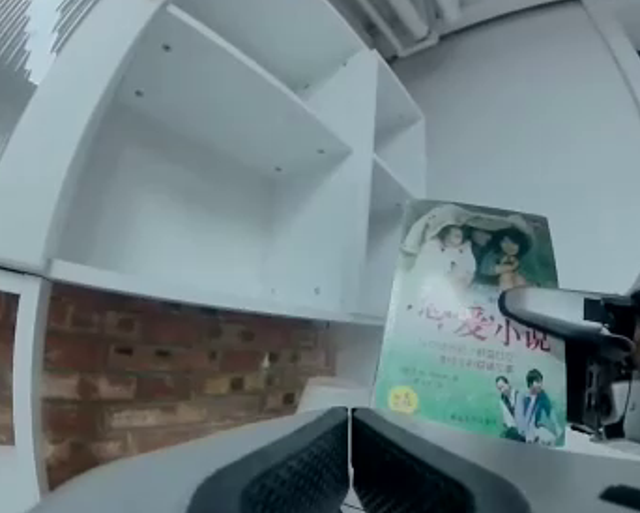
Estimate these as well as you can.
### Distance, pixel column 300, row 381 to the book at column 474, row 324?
66.4 cm.

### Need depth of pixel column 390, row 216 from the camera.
77.0 cm.

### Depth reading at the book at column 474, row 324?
19.6 cm.

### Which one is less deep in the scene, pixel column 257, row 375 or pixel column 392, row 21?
Pixel column 257, row 375.

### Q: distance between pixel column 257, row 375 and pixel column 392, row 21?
146.8 cm.

